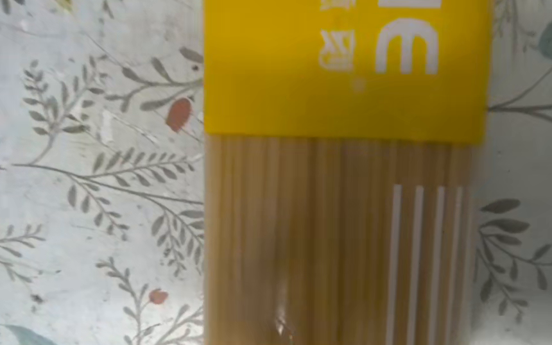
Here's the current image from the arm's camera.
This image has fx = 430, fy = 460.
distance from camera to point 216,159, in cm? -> The photo places point 216,159 at a depth of 12.8 centimetres.
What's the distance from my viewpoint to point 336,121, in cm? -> In this image, the depth of point 336,121 is roughly 11.3 centimetres.
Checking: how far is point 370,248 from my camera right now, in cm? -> The camera sees point 370,248 at a depth of 11.3 centimetres.
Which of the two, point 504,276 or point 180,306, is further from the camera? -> For point 504,276 versus point 180,306, the deeper object is point 180,306.
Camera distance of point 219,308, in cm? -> From the viewpoint of this photo, point 219,308 is 13.0 centimetres away.
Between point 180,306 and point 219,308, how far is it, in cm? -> As the crow flies, point 219,308 to point 180,306 is 3.2 centimetres.
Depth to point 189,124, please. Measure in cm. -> Point 189,124 sits 15.0 centimetres from the camera.
